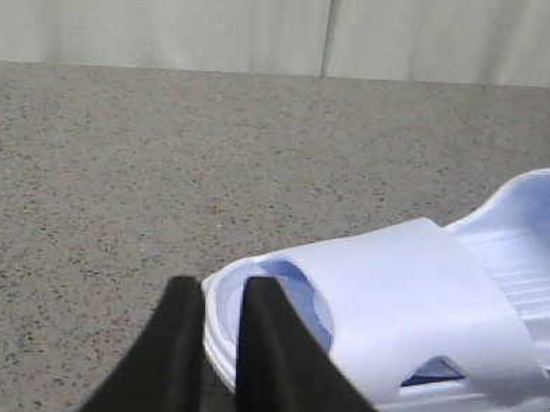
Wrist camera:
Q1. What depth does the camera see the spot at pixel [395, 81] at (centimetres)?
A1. Roughly 67.2 centimetres.

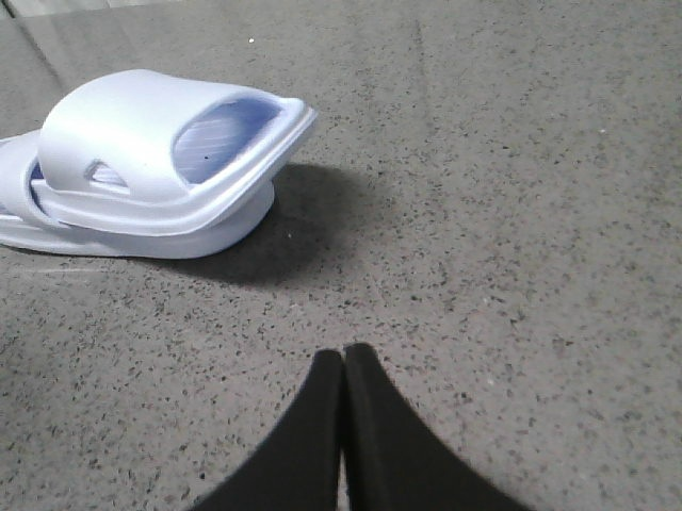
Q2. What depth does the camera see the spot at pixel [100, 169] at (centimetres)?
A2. Roughly 25.4 centimetres.

